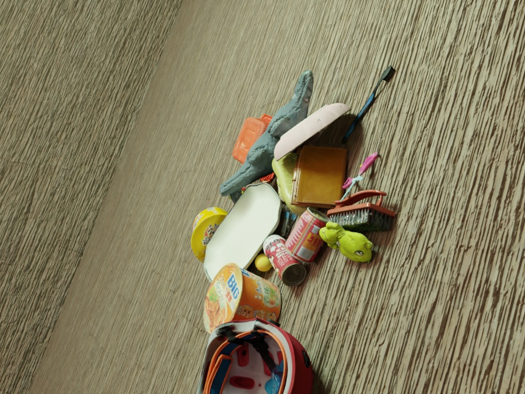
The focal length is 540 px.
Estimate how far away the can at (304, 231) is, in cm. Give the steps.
Edge pixels: (321, 212), (295, 258)
True size ≈ 10.3 cm
Size in pixels = √((321 − 295)² + (258 − 212)²) = 53 px
Distance = focal length × true size / size in pixels = 540 × 10.3 / 53 = 104.9 cm
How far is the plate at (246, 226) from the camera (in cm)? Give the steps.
Edge pixels: (274, 189), (209, 279)
True size ≈ 25.7 cm
Size in pixels = √((274 − 209)² + (279 − 189)²) = 111 px
Distance = focal length × true size / size in pixels = 540 × 25.7 / 111 = 125.0 cm
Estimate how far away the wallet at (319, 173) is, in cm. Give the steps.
Edge pixels: (319, 146), (319, 207)
True size ≈ 12.4 cm
Size in pixels = 207 − 146 = 61 px
Distance = focal length × true size / size in pixels = 540 × 12.4 / 61 = 109.8 cm
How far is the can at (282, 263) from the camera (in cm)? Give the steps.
Edge pixels: (266, 238), (301, 283)
True size ≈ 11.9 cm
Size in pixels = √((301 − 266)² + (283 − 238)²) = 57 px
Distance = focal length × true size / size in pixels = 540 × 11.9 / 57 = 112.7 cm
